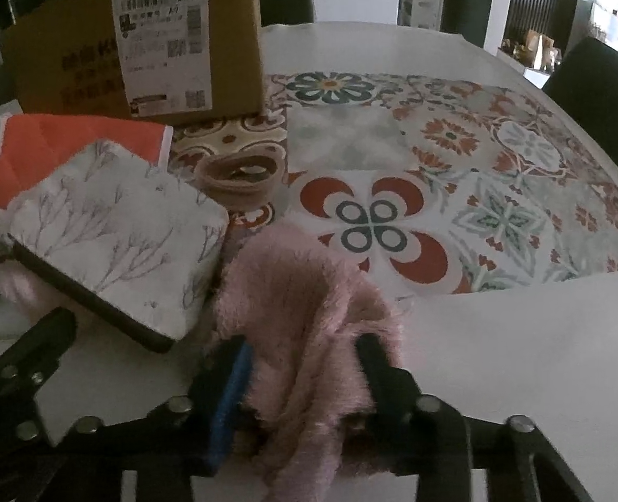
distance camera to the spot at (352, 464) (millimeters) ... 100
sensor-to-spot at (300, 494) distance (millimeters) ... 71
nearer item, the spot at (332, 456) vs the spot at (351, 306) ... spot at (332, 456)
